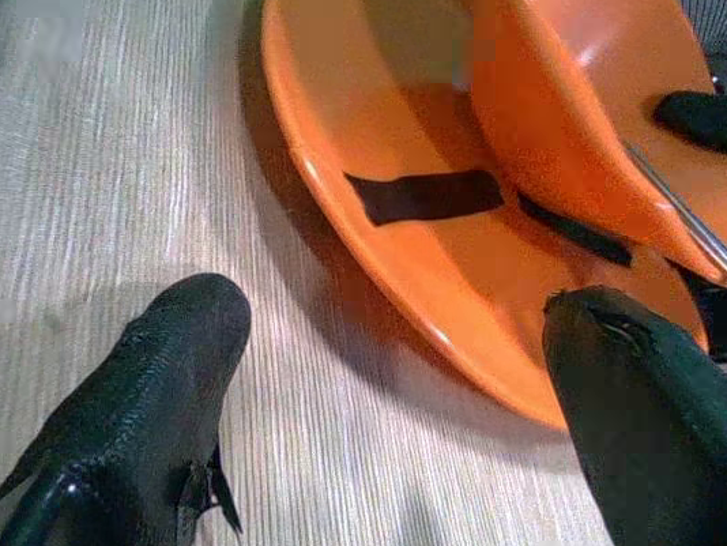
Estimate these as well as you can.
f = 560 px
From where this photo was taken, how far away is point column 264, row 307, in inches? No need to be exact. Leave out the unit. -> 5
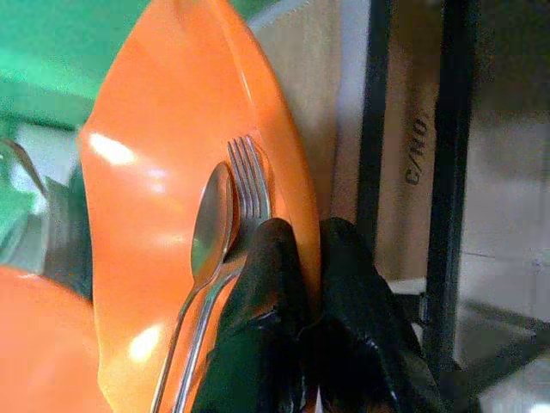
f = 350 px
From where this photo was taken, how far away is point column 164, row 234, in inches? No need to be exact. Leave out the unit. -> 8
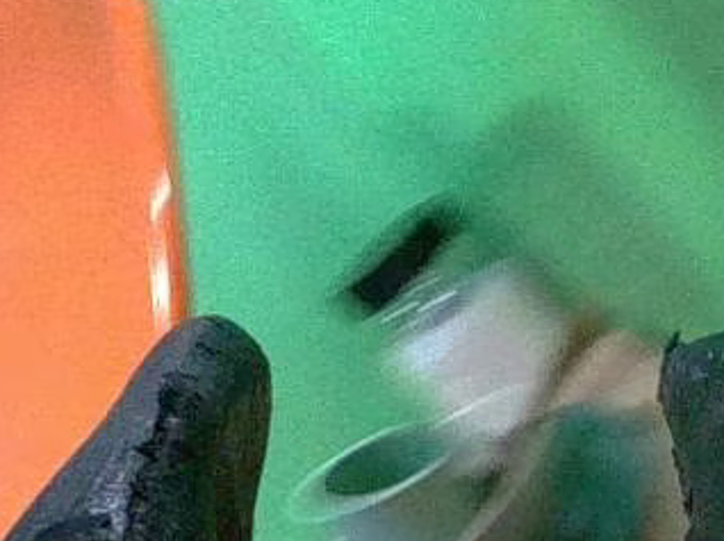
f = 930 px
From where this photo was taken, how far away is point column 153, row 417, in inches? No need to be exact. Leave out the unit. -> 3
